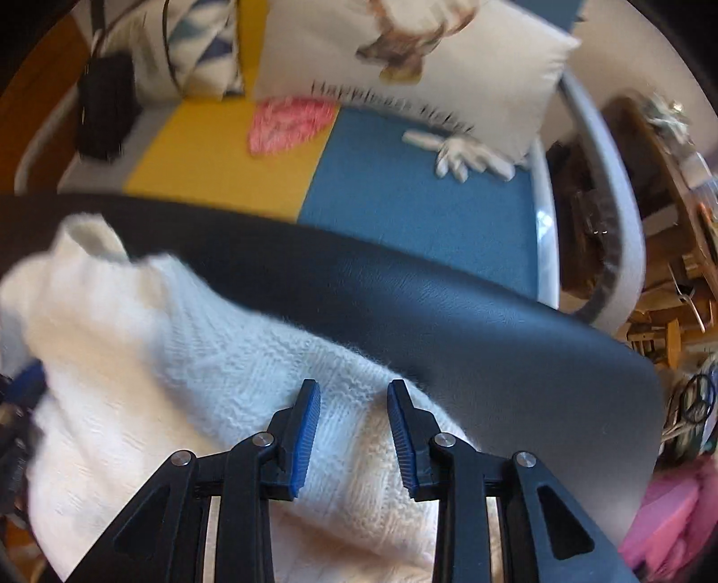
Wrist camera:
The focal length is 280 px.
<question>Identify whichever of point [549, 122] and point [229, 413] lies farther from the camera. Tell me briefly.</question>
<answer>Point [549, 122] is farther.</answer>
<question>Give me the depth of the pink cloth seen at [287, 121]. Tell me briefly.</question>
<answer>The pink cloth seen at [287, 121] sits about 14.1 inches away.</answer>
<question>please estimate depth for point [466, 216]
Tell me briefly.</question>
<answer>About 14.1 inches from the camera.</answer>
